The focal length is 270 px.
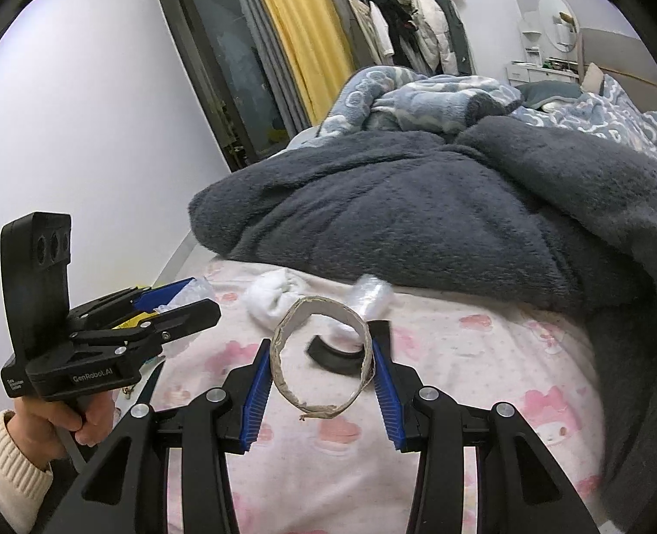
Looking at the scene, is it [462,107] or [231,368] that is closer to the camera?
[231,368]

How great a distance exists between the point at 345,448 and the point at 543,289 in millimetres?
197

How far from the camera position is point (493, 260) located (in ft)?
0.616

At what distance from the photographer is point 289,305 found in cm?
24.5

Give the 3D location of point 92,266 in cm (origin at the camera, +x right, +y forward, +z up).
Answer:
(-105.8, 84.9, 1.5)

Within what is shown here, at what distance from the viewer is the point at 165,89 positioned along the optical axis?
1.391 meters

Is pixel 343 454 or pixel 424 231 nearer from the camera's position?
pixel 343 454

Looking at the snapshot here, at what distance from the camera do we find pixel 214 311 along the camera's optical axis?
15.2cm

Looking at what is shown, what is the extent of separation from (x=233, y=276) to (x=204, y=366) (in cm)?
13.9

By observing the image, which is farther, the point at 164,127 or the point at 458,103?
the point at 164,127

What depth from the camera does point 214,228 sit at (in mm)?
360

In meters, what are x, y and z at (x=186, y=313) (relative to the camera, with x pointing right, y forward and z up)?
(-0.084, 0.141, -0.027)

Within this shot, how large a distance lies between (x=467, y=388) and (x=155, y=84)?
223.8 centimetres

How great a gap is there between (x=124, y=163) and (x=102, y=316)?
146.5 centimetres

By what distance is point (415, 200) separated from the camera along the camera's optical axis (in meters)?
0.245

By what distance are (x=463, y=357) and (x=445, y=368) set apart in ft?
0.060

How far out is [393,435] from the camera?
0.068 metres

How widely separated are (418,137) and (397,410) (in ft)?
1.412

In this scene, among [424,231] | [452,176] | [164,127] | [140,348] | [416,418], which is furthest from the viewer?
[164,127]

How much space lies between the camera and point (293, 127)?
1782 mm

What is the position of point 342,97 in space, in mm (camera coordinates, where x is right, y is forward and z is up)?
(35, 519, 387)

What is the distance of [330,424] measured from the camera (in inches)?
6.70

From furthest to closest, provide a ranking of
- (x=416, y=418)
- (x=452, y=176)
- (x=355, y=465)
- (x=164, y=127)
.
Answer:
(x=164, y=127) > (x=452, y=176) > (x=355, y=465) > (x=416, y=418)
